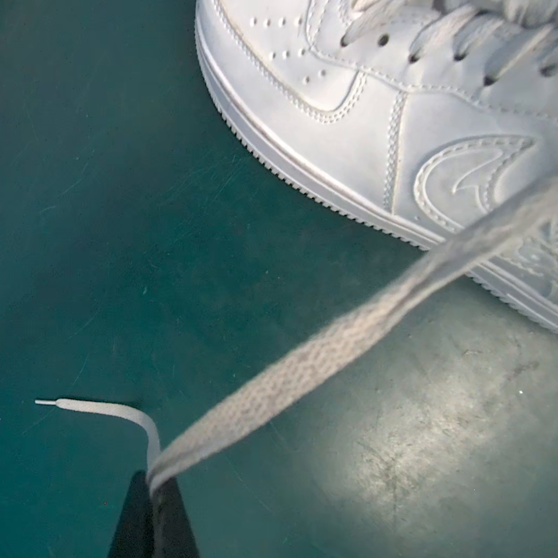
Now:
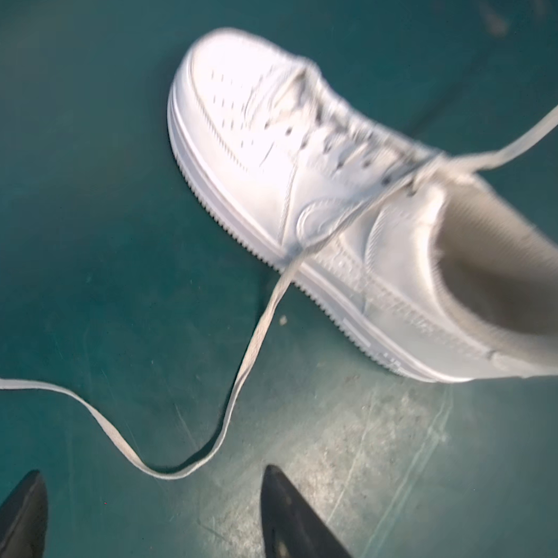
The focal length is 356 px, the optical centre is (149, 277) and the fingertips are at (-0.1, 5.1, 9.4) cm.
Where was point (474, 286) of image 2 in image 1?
out of view
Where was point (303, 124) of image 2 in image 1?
[409, 19]
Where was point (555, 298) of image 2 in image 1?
out of view
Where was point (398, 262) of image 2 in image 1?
out of view
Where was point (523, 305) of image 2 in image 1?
out of view
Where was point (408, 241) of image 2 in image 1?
out of view
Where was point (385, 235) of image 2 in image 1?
out of view
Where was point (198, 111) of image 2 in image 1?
[234, 44]
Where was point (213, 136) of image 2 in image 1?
[262, 76]
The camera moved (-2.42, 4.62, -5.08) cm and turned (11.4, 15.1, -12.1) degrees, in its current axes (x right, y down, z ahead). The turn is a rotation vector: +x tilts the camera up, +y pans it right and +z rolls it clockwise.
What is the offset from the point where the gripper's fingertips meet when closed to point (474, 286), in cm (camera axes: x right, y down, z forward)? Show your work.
Match in image 1: out of view, so can't triangulate
Depth ≈ 21.6 cm
Right of the camera ≈ 19.8 cm
Down from the camera ≈ 0.4 cm
From the fingertips = (right, down, depth) - fingertips = (19.8, 0.4, 21.6) - (-0.1, 5.1, 9.4) = (19.9, -4.7, 12.2) cm
Would closing now pinch that exact spot? no
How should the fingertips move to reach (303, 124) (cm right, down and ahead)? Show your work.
Match in image 1: (409, 19)
Lens distortion: small
Corrected for the turn = (409, 19) rotated by (-11.4, -15.1, 12.1) degrees = (300, 177)
Parallax in y = 177 - 124 = 53 px
Pixels from centre = 177 - 277 = -100 px
Depth = (focal length * move down - pixels from centre * move ahead) / parallax = (356 * 4.62 - (-100) * (-5.08)) / 53 = (1644.72 - 508) / 53 = 1136.72 / 53 = 21.4 cm
Right of the camera ≈ 9.3 cm
Down from the camera ≈ -8.6 cm
From the fingertips = (right, down, depth) - fingertips = (9.3, -8.6, 21.4) - (-0.1, 5.1, 9.4) = (9.4, -13.7, 12.0) cm
Would closing now pinch that exact spot? no
